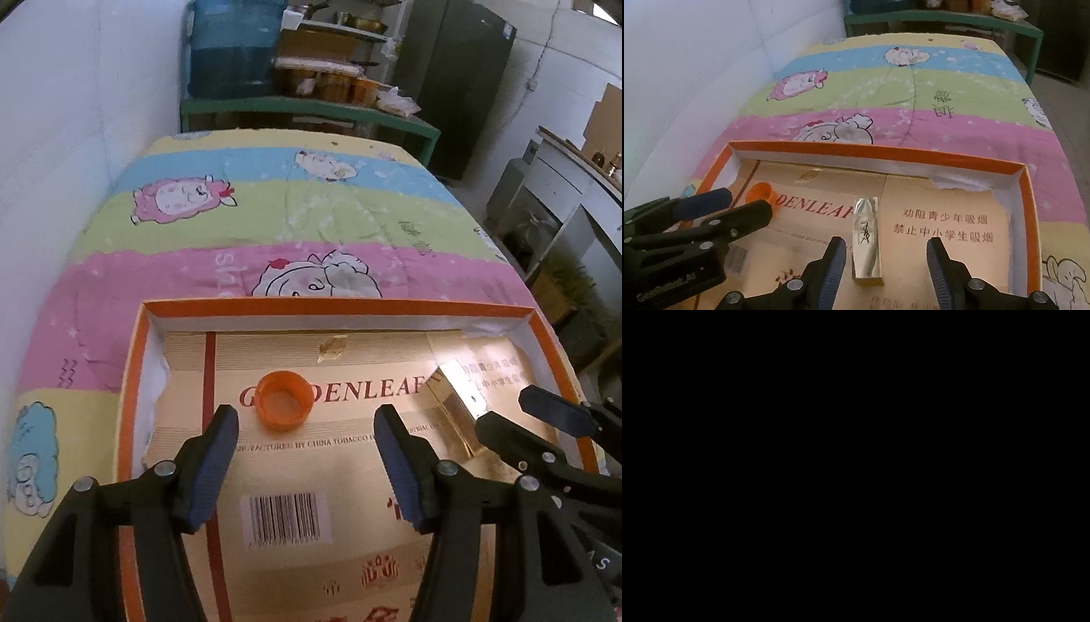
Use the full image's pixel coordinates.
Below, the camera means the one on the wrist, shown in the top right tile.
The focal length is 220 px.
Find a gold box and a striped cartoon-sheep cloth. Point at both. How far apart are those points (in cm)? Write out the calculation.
Gold box: pixel (867, 240), depth ≈ 13.5 cm
Striped cartoon-sheep cloth: pixel (913, 92), depth ≈ 26.8 cm
Difference across the image ≈ 16.3 cm
Depth difference = 26.8 - 13.5 = 13.3 cm
Distance = sqrt(difference across the image^2 + depth difference^2) = sqrt(16.3^2 + 13.3^2) = 21.0 cm
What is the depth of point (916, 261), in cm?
14.0
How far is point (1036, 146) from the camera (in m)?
0.198
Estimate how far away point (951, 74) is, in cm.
29.5
